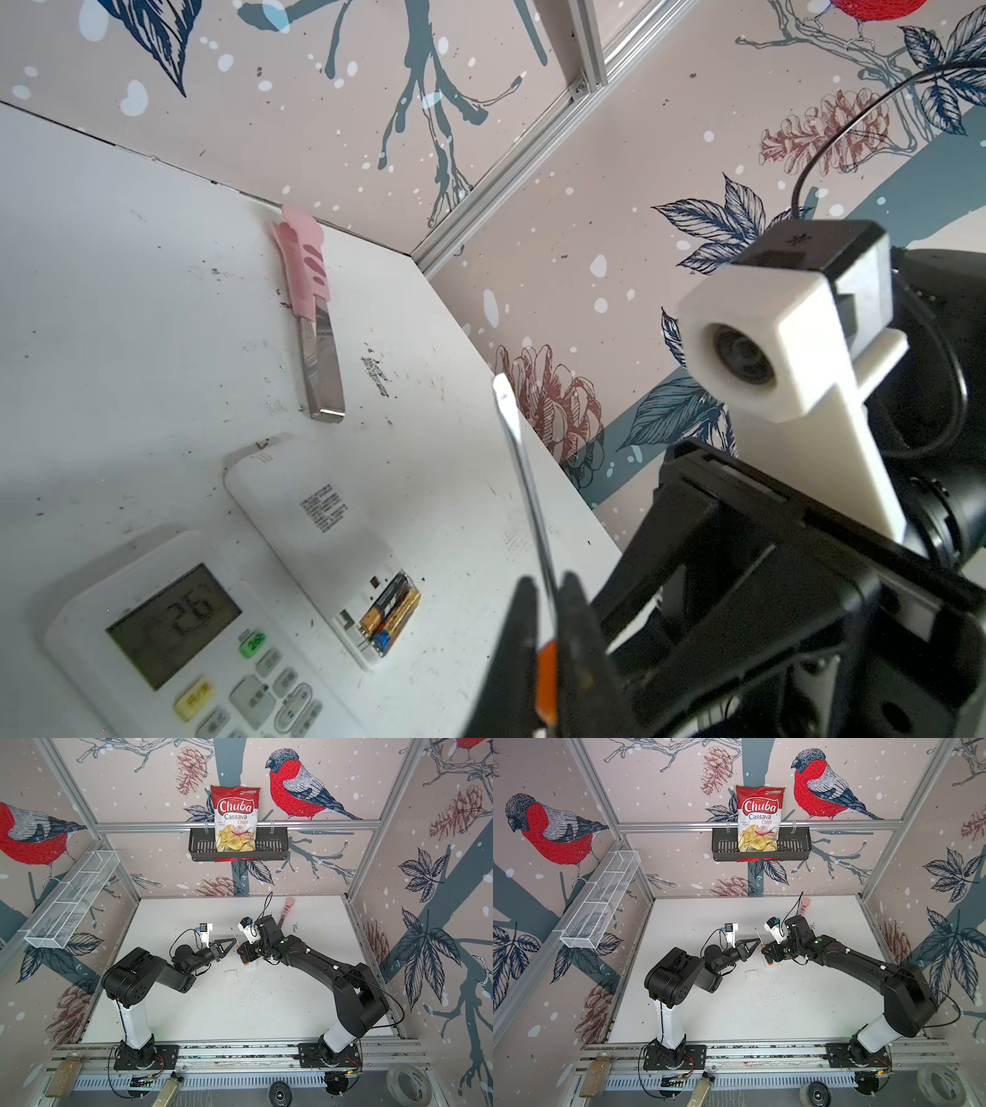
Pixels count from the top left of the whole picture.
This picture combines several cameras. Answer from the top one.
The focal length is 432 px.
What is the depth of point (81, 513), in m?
0.178
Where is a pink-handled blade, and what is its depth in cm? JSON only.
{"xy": [310, 330], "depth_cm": 35.9}
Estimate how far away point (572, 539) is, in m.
0.530
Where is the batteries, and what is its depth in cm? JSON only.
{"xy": [389, 612], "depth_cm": 25.0}
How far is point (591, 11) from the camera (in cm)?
55.2
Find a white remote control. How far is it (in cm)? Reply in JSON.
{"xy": [313, 522], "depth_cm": 24.2}
